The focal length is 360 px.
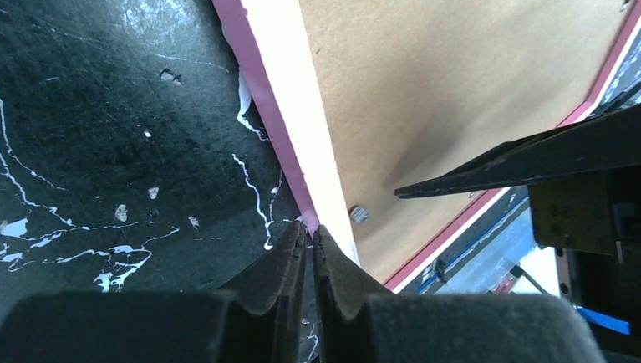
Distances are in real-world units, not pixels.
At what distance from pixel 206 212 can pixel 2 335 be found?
0.366ft

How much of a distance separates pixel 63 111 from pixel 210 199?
59 mm

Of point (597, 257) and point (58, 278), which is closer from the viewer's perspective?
point (58, 278)

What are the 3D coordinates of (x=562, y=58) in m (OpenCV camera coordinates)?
(0.176, -0.090, 0.264)

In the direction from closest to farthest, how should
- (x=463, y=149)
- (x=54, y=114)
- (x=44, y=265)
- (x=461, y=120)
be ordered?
(x=54, y=114)
(x=44, y=265)
(x=461, y=120)
(x=463, y=149)

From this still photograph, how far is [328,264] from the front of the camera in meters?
0.10

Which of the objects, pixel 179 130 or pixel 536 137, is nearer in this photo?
pixel 179 130

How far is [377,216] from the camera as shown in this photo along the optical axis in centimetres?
21.8

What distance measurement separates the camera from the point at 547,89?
0.28 metres

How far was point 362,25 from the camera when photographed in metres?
0.13

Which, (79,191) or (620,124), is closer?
(79,191)

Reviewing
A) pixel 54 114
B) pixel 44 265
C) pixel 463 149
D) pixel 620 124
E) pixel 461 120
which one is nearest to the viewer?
pixel 54 114

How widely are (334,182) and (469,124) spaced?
0.12 meters

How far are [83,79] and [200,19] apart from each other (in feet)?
0.11

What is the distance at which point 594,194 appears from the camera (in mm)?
163

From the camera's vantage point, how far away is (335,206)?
0.16 meters

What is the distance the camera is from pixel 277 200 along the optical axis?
164 millimetres

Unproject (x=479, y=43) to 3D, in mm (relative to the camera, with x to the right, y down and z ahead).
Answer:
(80, -69, 182)

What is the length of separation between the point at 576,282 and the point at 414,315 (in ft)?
0.67

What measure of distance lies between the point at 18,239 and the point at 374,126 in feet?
0.44

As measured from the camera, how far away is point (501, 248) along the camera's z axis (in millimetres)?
622

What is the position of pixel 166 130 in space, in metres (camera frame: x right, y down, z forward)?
(-0.048, -0.016, 0.111)

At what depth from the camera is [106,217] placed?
0.11 metres
